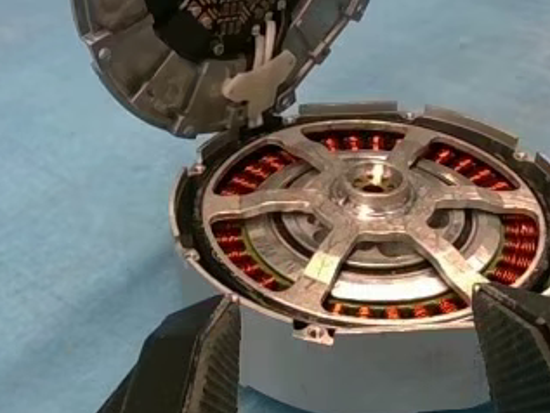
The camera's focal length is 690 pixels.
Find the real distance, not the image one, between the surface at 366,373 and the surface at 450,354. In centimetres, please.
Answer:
1.6
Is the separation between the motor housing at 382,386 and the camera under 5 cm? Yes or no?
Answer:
No
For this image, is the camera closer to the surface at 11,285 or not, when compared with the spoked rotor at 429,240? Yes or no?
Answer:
No
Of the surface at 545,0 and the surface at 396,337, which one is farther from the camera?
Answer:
surface at 545,0
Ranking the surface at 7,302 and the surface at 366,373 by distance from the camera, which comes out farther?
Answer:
surface at 7,302
